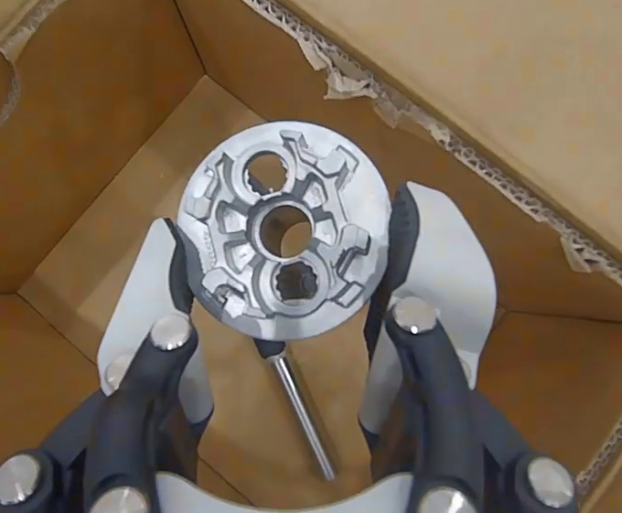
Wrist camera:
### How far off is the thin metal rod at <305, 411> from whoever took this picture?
30.3 cm

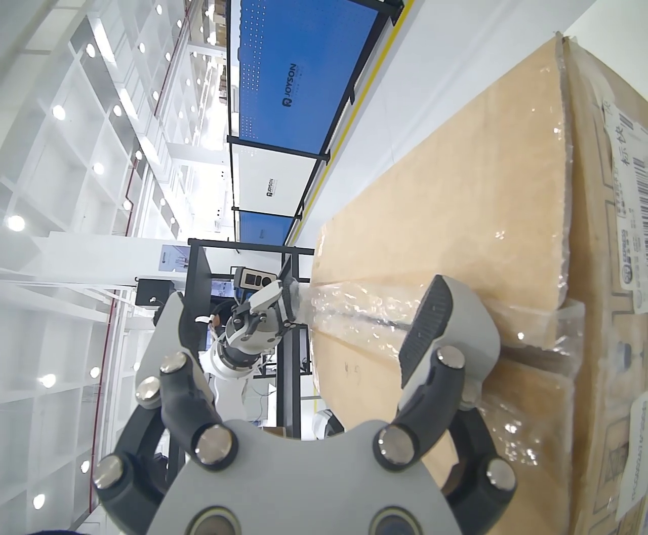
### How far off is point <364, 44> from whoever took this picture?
168.2 cm

